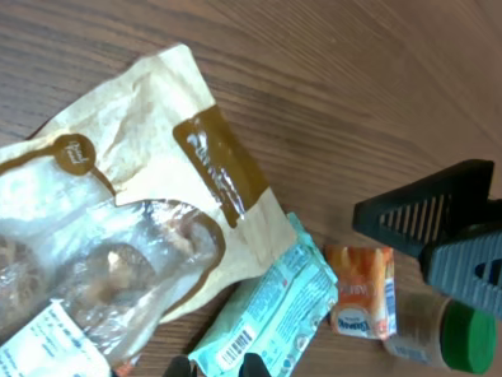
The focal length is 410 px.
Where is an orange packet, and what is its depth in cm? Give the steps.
Pixel: (362, 313)
Edge pixels: (358, 249), (362, 336)
Size in pixels = √((362 - 358)² + (336 - 249)²) = 87 px
Real size ≈ 7.2 cm
Depth = focal length · real size / size in pixels = 410 · 7.2 / 87 = 33.9 cm
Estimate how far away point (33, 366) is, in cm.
18.0
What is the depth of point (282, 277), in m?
0.28
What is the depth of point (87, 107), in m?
0.22
